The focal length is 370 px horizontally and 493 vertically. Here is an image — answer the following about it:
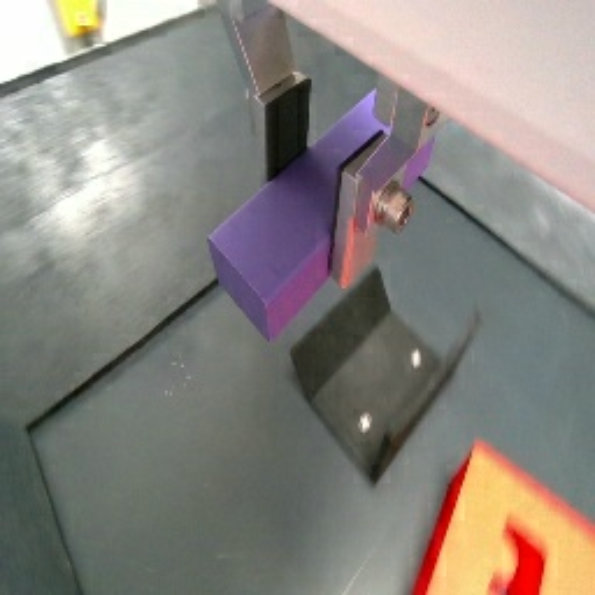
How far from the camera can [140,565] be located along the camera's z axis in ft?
0.89

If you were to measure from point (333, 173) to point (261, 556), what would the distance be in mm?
227

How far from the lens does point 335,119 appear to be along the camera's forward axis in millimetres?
492

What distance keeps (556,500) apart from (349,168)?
12.36 inches

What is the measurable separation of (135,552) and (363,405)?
0.21m

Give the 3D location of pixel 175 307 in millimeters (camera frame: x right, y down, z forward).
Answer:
(-120, 6, 378)

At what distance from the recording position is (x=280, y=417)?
0.33 m

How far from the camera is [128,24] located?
431 millimetres

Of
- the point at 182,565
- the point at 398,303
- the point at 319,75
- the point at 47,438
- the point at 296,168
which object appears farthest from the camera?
the point at 319,75

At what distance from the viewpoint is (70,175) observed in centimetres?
33.6

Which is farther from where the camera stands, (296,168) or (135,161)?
(135,161)

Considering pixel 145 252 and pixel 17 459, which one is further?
pixel 145 252

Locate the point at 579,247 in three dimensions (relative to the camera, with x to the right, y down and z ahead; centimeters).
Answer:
(32.0, -4.4, 39.8)

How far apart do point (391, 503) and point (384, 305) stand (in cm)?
14.7

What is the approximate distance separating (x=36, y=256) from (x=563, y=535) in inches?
17.34

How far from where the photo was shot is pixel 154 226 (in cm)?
37.0

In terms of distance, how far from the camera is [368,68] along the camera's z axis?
52.6cm

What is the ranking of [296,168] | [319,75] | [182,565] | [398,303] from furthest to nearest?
[319,75] → [398,303] → [182,565] → [296,168]

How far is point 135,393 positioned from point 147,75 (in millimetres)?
243

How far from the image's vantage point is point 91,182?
344 mm

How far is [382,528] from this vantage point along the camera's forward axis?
0.29m

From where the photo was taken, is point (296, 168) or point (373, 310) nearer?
point (296, 168)

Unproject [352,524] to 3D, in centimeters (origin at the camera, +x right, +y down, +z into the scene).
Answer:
(4.9, 13.4, 28.8)
